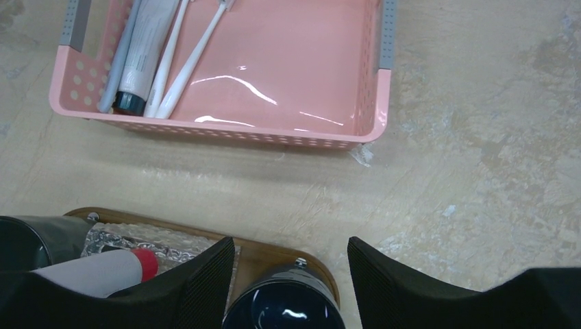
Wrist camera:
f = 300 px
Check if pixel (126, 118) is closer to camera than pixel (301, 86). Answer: yep
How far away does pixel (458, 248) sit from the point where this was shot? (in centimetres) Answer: The depth is 31.0 cm.
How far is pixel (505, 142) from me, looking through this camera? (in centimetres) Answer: About 32.2 cm.
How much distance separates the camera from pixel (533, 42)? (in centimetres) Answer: The camera is 33.6 cm from pixel (533, 42).
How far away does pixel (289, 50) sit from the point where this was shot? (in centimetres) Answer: Maybe 34.4 cm.
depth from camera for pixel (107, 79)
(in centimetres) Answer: 31.0 cm.
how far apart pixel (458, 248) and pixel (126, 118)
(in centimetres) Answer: Straight line: 34.6 cm.
